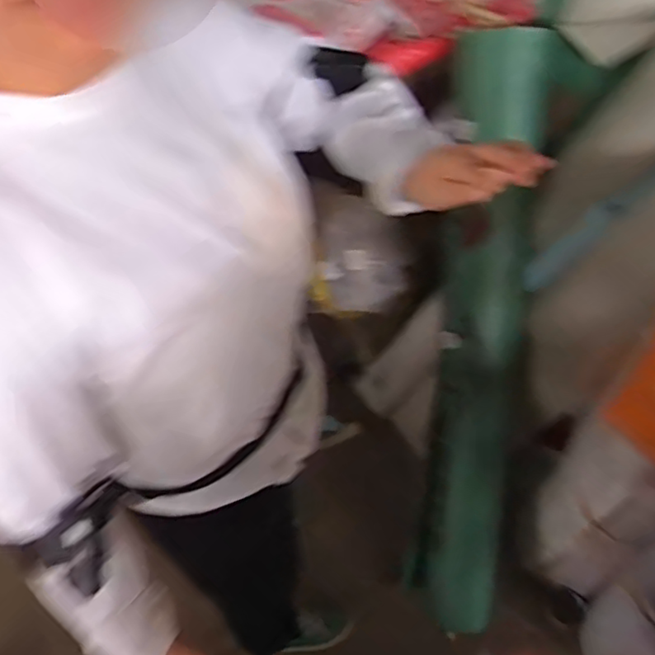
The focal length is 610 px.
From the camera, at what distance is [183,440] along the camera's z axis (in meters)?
0.555

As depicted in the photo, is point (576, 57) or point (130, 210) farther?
point (576, 57)

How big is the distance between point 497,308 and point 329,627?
731 millimetres

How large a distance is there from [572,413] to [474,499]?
0.911 feet

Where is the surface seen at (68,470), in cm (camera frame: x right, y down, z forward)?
(-20.8, 11.5, 49.1)

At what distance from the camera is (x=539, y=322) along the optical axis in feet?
3.599

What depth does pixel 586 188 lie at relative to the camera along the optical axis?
1.003 m

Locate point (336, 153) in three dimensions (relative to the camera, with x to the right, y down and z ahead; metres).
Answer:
(0.010, -0.193, 0.673)

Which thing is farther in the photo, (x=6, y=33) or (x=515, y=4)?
(x=515, y=4)

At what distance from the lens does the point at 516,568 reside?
1313 millimetres

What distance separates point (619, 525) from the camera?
1.051 meters

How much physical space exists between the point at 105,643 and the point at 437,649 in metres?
0.953

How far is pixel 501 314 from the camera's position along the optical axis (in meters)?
1.096

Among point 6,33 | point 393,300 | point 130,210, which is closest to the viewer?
point 6,33

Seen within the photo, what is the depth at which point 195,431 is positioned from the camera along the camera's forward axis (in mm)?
550

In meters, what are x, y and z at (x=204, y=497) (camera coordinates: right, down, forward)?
(-0.139, 0.191, 0.685)

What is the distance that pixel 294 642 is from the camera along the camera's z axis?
1.199m

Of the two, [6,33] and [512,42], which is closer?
[6,33]

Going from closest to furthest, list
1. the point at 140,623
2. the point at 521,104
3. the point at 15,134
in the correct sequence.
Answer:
the point at 15,134 → the point at 140,623 → the point at 521,104

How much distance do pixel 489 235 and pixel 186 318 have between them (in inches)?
27.61

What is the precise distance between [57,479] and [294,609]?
0.860 m

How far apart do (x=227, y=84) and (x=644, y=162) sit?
65.6 centimetres

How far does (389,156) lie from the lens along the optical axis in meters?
0.633
